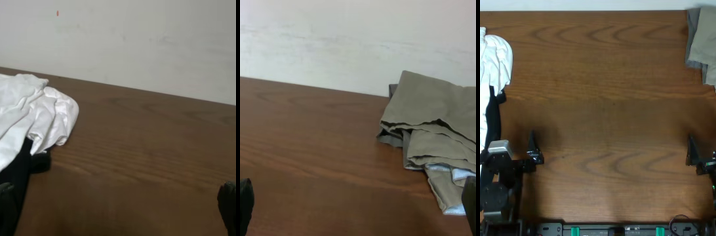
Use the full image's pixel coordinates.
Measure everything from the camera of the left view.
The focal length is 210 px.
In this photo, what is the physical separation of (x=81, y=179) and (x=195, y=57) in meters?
0.445

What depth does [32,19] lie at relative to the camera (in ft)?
1.768

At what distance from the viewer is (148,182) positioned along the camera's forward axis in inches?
12.63

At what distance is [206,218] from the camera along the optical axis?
282 mm

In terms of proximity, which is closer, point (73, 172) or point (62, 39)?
point (73, 172)

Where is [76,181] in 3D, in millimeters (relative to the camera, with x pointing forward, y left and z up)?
(304, 59, -90)

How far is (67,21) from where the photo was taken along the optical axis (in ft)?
1.762

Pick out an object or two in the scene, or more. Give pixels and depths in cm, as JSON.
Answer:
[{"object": "pale wall", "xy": [170, 39], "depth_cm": 54.7}, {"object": "black garment", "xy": [23, 166], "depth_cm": 29.0}]

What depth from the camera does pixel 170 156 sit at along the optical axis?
382mm

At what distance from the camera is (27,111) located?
38.8 cm

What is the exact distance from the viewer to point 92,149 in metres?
0.366

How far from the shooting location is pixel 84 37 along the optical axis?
1.824ft

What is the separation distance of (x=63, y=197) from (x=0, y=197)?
0.210 metres

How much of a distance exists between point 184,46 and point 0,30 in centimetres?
48.4

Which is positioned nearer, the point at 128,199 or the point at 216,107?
the point at 128,199

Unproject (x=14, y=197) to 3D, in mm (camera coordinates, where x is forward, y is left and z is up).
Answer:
(93, 46, -35)

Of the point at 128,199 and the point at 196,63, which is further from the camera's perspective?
the point at 196,63

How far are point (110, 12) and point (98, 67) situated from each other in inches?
5.62
